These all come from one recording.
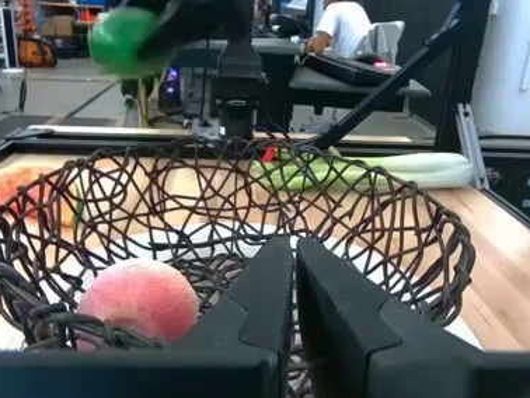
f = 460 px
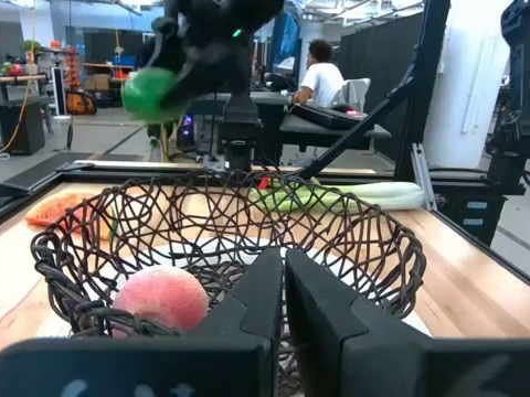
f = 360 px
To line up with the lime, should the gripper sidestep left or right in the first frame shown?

Left

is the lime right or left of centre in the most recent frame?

Left

